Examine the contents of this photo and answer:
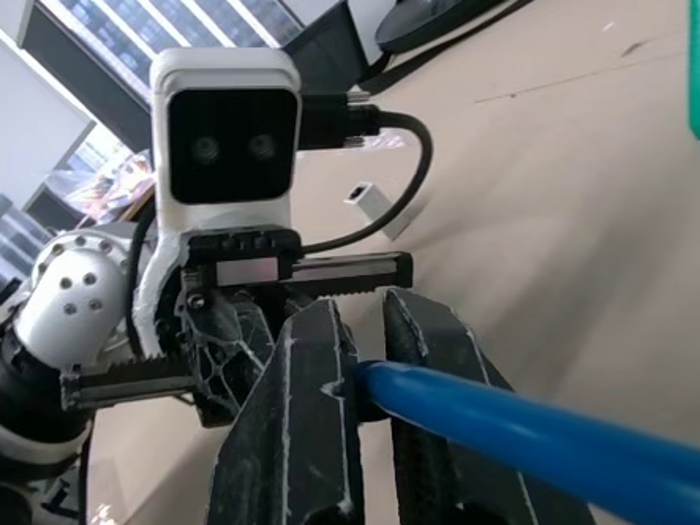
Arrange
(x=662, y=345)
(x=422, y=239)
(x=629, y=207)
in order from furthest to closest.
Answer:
(x=422, y=239)
(x=629, y=207)
(x=662, y=345)

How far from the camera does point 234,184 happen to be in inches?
7.78

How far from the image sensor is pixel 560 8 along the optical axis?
458 mm

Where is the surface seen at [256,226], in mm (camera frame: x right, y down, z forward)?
(-31, -12, 207)

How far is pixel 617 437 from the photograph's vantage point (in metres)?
0.051

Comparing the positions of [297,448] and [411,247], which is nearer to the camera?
[297,448]

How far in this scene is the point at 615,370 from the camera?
0.195 meters

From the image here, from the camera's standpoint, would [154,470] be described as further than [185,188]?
Yes

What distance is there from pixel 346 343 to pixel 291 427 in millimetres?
18

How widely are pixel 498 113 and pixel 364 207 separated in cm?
11.0

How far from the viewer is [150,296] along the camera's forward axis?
211mm

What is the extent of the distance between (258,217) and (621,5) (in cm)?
30.0

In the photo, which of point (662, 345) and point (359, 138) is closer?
point (662, 345)

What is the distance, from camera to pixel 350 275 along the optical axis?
0.213 m

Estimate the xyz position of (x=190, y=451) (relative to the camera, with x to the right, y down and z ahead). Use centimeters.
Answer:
(-9.5, 11.2, 36.6)

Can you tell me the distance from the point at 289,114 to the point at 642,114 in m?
0.175

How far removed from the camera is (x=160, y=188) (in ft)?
0.632

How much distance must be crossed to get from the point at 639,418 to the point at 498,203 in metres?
0.157

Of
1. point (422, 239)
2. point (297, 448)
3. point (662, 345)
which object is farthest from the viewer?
point (422, 239)

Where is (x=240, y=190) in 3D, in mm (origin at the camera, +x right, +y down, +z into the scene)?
(-36, -23, 200)

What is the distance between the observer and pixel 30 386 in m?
0.282

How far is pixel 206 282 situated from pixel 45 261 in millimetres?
128

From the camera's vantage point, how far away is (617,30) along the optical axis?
0.363 meters
